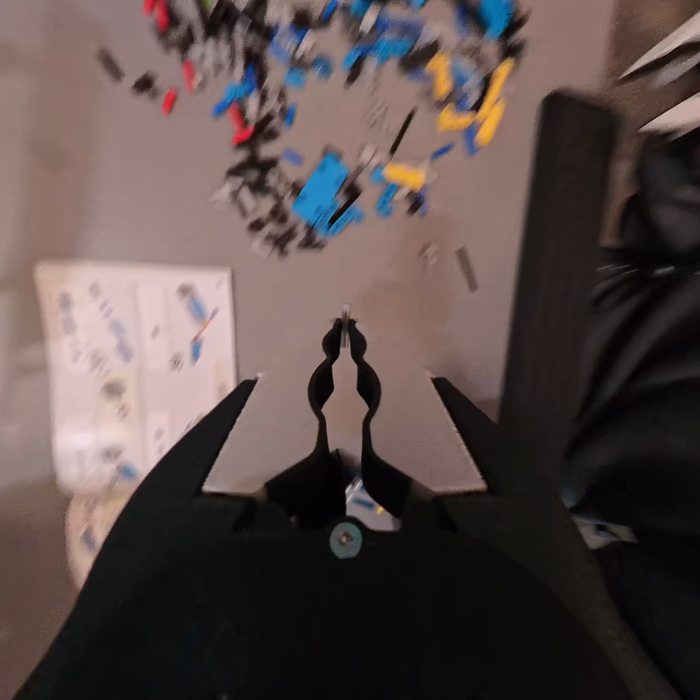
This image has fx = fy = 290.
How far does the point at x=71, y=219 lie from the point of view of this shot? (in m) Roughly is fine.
Around 0.21 meters.
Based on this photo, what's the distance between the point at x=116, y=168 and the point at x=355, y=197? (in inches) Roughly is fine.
Around 7 inches.
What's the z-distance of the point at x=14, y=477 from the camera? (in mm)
Around 226 millimeters.
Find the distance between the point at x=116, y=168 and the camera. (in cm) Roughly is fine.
Around 21 centimeters.
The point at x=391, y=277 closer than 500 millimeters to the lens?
Yes.
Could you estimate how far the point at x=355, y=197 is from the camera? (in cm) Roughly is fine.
Around 26 centimeters.
